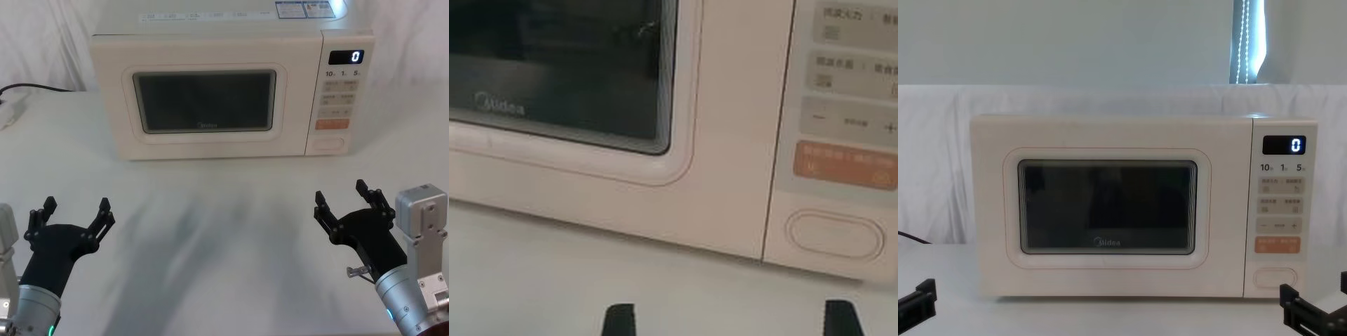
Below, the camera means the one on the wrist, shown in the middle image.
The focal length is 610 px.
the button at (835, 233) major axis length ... 57 mm.
